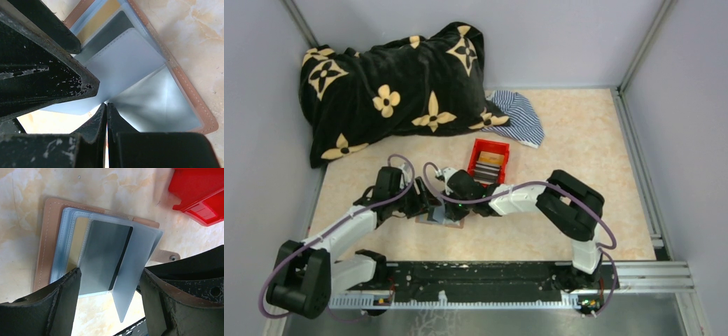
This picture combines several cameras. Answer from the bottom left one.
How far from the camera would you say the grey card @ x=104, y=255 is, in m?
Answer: The camera is 0.17 m from the grey card @ x=104, y=255.
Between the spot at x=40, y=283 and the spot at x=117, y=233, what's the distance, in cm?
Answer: roughly 9 cm
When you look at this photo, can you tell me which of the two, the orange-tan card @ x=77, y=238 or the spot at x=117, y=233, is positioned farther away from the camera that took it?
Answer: That's the spot at x=117, y=233.
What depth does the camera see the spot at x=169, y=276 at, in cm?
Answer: The depth is 16 cm.
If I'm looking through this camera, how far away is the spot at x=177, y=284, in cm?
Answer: Roughly 14 cm.
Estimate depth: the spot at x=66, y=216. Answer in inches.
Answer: It's about 5 in away.
